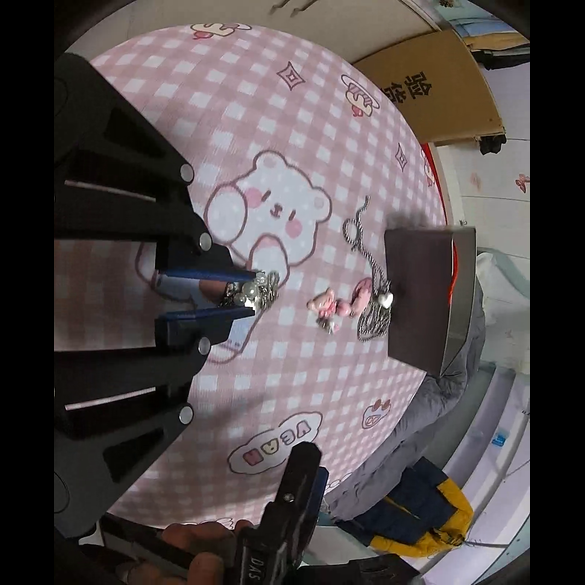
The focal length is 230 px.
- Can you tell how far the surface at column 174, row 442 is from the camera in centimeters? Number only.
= 11.4
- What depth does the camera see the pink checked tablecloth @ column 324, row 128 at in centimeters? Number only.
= 13.8
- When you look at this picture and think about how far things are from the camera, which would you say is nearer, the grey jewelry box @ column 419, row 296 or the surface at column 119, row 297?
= surface at column 119, row 297
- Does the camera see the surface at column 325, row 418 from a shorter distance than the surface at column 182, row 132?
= no
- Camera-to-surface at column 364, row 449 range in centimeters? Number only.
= 27.4
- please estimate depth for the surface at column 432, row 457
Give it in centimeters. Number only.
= 117.6
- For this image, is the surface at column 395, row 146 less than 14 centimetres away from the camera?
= no
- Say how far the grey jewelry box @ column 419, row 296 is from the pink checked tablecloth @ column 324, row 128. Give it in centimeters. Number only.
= 16.4
